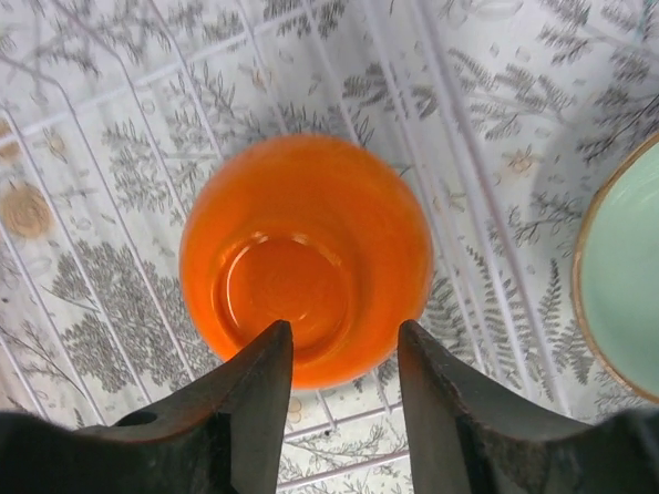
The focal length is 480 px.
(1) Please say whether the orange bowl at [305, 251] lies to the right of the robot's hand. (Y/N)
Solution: N
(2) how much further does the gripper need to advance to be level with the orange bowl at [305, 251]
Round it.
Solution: That'd be 3 centimeters.
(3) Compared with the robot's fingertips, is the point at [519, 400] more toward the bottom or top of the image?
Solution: The point at [519, 400] is nearer the bottom of the image than the robot's fingertips.
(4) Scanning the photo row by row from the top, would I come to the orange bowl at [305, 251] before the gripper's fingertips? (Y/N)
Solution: Y.
